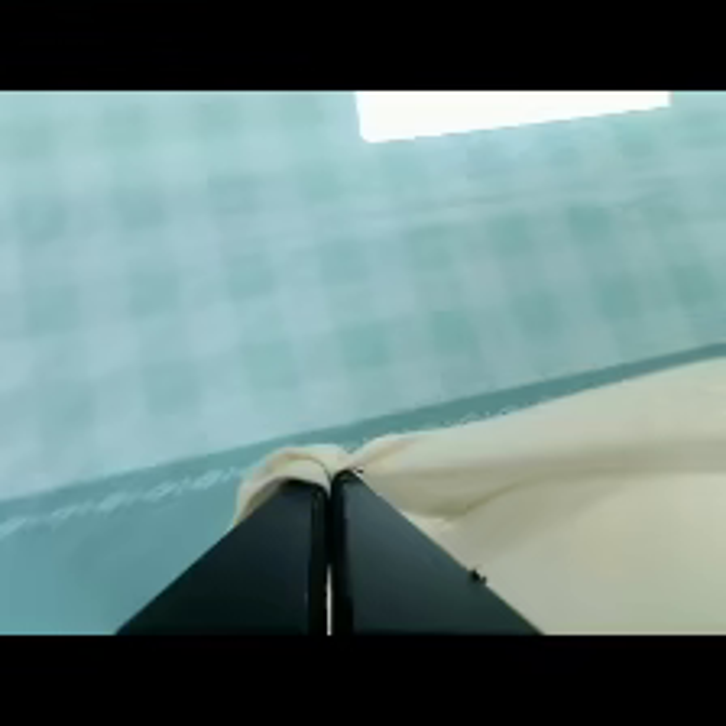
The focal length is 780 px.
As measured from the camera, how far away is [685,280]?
0.691 m

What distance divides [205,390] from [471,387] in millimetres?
210

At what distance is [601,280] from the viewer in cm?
67.8

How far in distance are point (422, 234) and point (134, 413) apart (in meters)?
0.284

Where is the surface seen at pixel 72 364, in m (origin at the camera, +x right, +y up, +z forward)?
(-0.199, 0.008, 0.583)

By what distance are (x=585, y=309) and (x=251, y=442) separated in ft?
1.008

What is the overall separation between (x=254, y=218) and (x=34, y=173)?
182 mm

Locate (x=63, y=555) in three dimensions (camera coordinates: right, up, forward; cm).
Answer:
(-18.8, -12.4, 53.3)

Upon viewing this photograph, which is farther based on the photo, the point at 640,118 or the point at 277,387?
the point at 640,118

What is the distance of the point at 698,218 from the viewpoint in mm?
717

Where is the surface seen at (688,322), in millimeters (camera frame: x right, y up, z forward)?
(304, 46, 675)

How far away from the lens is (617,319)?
667 mm

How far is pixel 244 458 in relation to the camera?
22.75 inches

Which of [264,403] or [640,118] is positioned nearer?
[264,403]

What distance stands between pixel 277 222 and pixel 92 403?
21.3cm

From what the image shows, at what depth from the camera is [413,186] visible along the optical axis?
68.4cm

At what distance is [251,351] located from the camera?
0.608m

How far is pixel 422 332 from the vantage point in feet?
2.084

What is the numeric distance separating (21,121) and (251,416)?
1.043 ft

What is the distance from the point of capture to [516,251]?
676mm
